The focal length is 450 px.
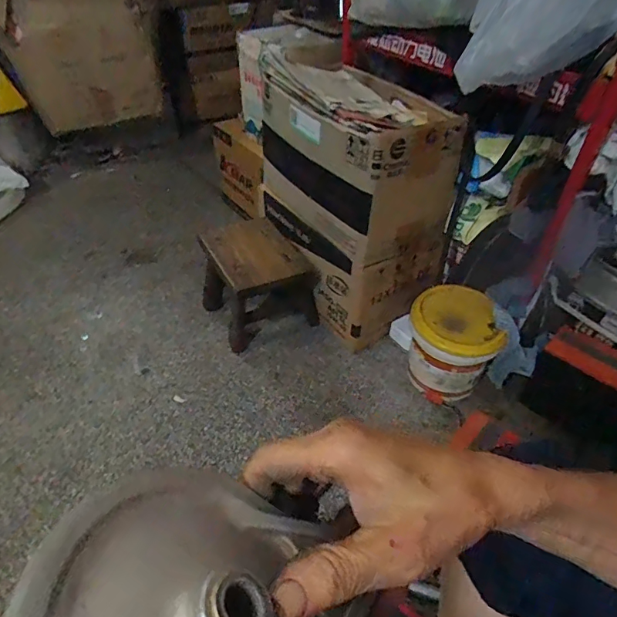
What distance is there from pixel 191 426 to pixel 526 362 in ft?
2.136

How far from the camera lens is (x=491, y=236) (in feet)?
3.032

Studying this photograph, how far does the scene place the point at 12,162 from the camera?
161.0 centimetres

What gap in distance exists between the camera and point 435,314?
85.8 centimetres

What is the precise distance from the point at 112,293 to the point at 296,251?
1.737 feet

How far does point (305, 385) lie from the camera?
37.71 inches

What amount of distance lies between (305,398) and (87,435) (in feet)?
1.385

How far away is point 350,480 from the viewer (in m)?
0.205

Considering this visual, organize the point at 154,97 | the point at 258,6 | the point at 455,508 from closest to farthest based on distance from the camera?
the point at 455,508, the point at 154,97, the point at 258,6

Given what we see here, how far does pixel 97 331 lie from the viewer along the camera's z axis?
1.083 meters

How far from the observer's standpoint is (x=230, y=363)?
1001 mm

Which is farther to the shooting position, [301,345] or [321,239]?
[301,345]

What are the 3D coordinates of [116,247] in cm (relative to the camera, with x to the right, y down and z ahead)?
(-59.0, -18.6, 139.0)

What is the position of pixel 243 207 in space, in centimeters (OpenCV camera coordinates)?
(-21.3, -33.2, 147.6)

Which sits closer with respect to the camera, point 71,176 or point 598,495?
point 598,495

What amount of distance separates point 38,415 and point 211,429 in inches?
14.02

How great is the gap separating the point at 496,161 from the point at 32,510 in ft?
3.310

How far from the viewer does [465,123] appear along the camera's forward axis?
2.725 feet

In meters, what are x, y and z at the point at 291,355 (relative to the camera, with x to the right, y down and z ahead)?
(-0.037, 0.107, 1.016)

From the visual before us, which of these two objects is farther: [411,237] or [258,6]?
[258,6]

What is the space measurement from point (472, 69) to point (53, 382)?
96.4 centimetres

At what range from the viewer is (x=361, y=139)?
72.1cm

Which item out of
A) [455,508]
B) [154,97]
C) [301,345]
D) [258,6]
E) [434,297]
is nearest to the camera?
[455,508]
